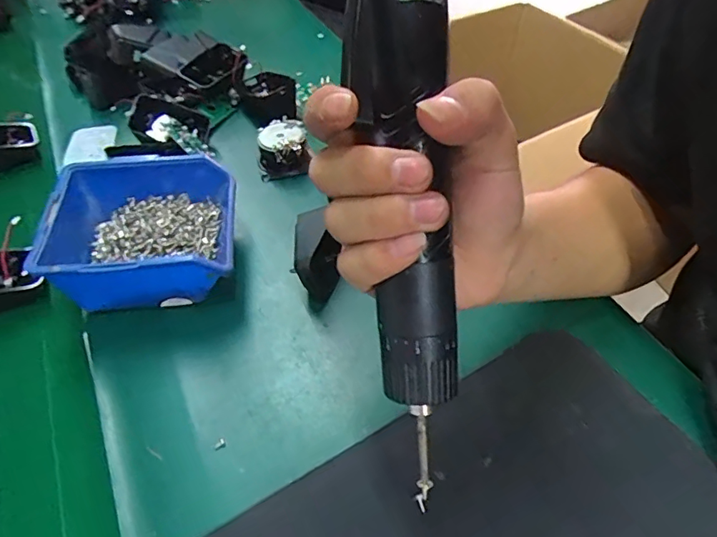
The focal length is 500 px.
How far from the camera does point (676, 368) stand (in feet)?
1.053

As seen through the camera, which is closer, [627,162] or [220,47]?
[627,162]

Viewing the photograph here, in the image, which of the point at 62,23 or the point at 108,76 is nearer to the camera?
the point at 108,76

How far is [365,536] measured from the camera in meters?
0.261

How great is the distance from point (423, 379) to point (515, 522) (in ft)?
0.389

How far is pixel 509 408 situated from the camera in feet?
0.977

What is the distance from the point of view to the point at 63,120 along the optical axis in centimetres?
55.3

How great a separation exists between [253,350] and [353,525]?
130mm

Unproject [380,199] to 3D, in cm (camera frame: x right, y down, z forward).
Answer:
(0.8, -2.6, 19.0)

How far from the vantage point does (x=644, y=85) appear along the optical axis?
0.991ft

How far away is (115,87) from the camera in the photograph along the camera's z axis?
21.76 inches

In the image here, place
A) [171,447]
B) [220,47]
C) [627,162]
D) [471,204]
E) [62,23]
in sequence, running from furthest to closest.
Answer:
[62,23], [220,47], [627,162], [171,447], [471,204]

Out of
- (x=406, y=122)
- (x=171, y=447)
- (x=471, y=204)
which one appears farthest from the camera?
(x=171, y=447)

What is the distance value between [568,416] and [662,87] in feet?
0.655

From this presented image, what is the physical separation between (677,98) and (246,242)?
1.012ft

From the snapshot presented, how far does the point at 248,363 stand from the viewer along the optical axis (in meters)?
0.333

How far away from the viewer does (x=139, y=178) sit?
384 mm

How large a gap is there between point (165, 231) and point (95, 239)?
0.058 meters

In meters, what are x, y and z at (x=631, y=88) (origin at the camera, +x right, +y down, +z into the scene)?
(0.173, -0.114, 0.315)

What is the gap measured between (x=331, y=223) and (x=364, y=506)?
162 millimetres

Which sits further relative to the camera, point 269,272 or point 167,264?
point 269,272

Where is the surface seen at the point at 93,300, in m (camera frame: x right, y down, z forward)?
(-0.179, 0.021, 0.336)

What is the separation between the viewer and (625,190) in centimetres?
33.6
